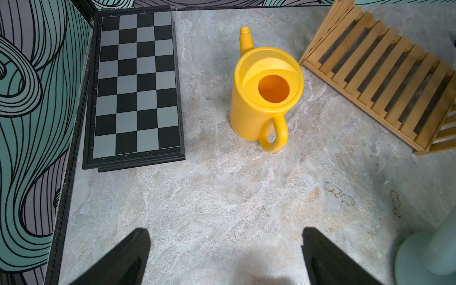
left or right of the jaws: the yellow watering can
1) left
2) right
2)

Estimate how far from the lens the chessboard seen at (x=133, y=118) is.
1) 61.3 centimeters
2) 28.1 centimeters
3) 41.5 centimeters
2)

What planar move lines the claw up with the chessboard, no forward motion?
1) left: 16.0 centimeters; up: 0.1 centimeters
2) right: 16.0 centimeters; up: 0.1 centimeters
1)

How far must you still advance to be level with the yellow watering can?
1) 17.9 centimeters
2) 25.3 centimeters
3) 35.8 centimeters
1)

